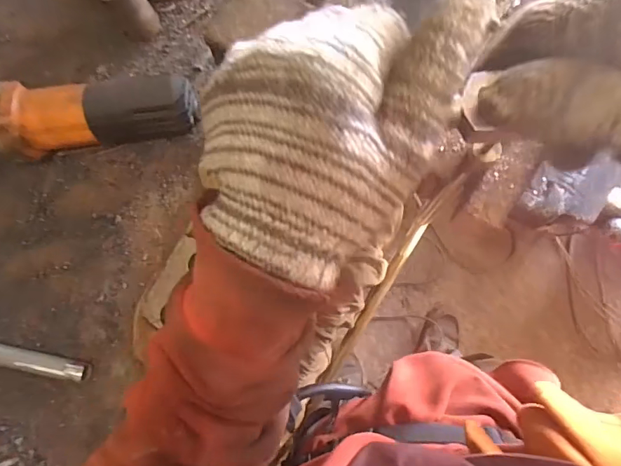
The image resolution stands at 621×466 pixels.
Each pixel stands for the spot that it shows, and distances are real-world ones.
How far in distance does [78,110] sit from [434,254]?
1.032m

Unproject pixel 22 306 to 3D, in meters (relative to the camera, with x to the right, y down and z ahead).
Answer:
(-0.328, 0.084, 0.499)

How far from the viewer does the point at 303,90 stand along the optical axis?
174mm

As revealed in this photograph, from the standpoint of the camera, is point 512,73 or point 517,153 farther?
point 517,153

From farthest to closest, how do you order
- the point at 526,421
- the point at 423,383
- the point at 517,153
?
1. the point at 423,383
2. the point at 526,421
3. the point at 517,153

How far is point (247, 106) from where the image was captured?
19.1 cm

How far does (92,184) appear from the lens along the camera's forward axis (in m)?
0.520

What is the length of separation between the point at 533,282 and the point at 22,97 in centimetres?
122.6

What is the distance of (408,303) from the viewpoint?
127.2 centimetres

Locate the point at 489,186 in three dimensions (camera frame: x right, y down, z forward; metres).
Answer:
(0.106, -0.027, 0.280)

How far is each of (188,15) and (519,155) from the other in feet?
1.368

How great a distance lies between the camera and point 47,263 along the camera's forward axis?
507 mm

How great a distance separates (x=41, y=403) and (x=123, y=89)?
1.170 ft

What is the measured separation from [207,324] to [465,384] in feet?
1.039

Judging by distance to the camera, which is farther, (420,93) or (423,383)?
(423,383)

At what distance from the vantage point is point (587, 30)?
17.9 cm

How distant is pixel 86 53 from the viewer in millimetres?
541

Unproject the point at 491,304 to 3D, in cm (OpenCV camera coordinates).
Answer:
(49.1, 19.6, 126.3)

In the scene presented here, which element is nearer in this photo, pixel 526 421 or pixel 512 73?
pixel 512 73

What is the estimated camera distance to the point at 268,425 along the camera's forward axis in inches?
10.33

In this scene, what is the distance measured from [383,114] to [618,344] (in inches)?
52.08

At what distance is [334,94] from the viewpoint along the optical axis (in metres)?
0.173

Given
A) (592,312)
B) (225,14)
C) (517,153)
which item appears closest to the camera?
(517,153)
